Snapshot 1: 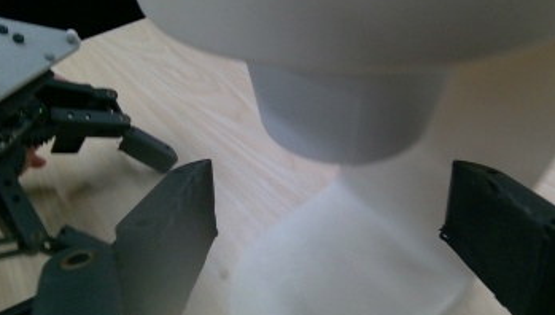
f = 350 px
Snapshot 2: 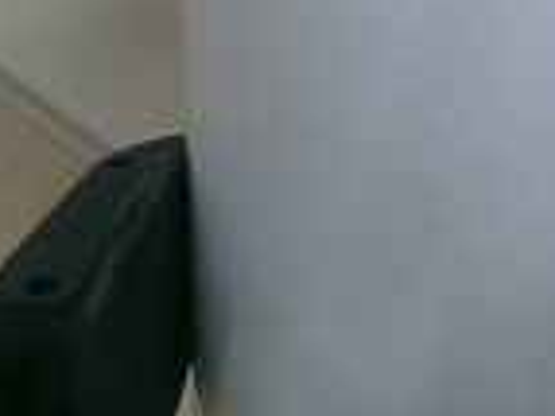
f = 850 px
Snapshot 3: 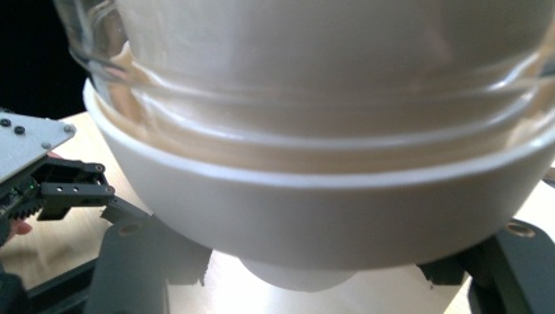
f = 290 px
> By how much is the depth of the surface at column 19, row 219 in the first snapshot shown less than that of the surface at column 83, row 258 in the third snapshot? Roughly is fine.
5 cm.
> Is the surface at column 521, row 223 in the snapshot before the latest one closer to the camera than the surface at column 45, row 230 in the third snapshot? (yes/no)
Yes.
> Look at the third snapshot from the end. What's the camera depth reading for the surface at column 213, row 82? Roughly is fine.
38 cm.
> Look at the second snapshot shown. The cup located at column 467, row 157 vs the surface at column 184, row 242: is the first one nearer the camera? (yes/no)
Yes.
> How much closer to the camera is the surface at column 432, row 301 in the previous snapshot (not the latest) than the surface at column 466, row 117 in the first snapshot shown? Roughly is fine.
6 cm.
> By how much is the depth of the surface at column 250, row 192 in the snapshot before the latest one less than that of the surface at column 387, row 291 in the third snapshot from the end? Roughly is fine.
11 cm.
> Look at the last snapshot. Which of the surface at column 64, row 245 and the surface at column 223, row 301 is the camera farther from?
The surface at column 64, row 245.
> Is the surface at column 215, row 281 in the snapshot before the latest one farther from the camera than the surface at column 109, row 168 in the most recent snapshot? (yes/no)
No.
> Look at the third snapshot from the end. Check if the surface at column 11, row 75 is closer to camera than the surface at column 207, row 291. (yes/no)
Yes.
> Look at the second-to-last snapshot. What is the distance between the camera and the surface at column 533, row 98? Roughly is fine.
6 cm.
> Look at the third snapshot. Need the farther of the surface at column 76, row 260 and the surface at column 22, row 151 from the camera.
The surface at column 76, row 260.
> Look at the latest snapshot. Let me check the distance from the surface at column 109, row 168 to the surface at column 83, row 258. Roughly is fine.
13 cm.
